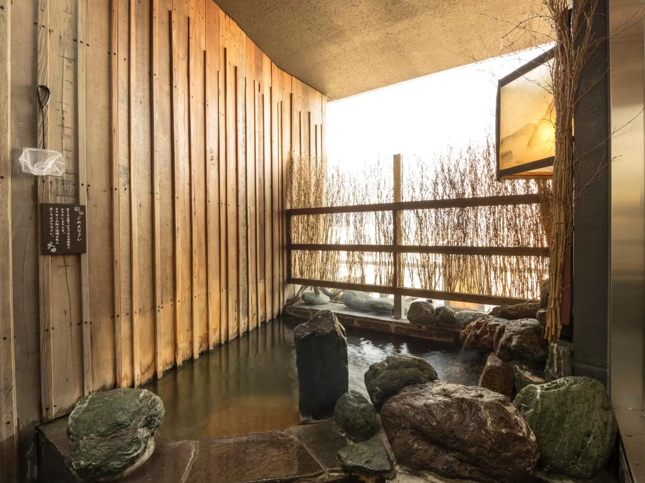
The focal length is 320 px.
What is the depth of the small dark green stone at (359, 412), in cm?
189.0
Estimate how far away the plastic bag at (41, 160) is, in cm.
202.5
